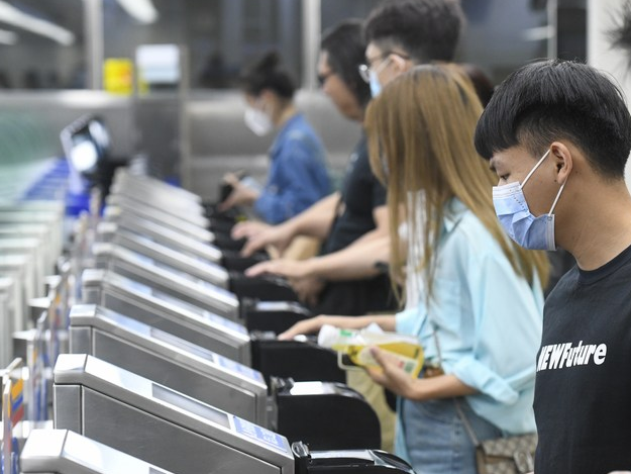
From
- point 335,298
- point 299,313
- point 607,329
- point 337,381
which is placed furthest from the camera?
point 335,298

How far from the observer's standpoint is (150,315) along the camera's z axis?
8.12 feet

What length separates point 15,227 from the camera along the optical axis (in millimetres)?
4008

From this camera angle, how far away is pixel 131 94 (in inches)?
354

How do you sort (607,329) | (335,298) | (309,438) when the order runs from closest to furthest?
1. (607,329)
2. (309,438)
3. (335,298)

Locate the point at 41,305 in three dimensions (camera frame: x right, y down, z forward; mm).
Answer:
(-565, 142, 2450)

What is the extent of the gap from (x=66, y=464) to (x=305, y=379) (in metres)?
1.13

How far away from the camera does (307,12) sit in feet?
33.1

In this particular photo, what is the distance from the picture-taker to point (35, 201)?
5111 mm

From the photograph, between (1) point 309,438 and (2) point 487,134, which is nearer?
(2) point 487,134

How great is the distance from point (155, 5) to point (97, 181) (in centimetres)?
424

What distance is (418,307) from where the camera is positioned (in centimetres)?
246

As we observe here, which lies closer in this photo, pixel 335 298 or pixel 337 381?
pixel 337 381

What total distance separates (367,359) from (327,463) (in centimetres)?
61

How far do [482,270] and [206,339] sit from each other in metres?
0.59

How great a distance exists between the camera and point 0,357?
2709 mm

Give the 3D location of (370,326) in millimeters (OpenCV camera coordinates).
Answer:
(115, 189, 2468)

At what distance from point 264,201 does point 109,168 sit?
1838 millimetres

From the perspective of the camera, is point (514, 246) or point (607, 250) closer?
point (607, 250)

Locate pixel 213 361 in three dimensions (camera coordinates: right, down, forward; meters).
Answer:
(-0.18, 0.22, 2.11)

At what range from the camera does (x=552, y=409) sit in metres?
1.55

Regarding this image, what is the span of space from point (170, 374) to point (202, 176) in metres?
7.77

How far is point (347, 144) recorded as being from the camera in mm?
9661
